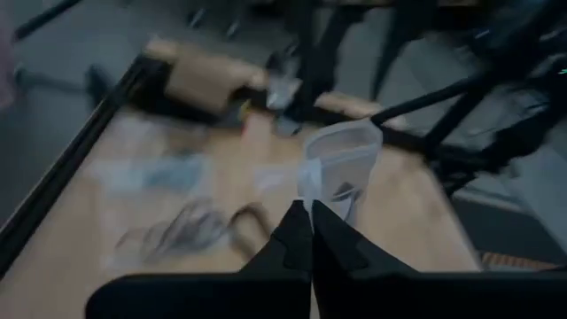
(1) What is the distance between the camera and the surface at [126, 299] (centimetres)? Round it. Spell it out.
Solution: four centimetres
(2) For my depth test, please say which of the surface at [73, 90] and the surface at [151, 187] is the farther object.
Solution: the surface at [73, 90]
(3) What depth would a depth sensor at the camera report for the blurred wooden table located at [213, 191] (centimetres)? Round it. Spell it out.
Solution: forty-six centimetres
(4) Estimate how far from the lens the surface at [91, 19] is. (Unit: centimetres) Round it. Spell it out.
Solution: two hundred four centimetres
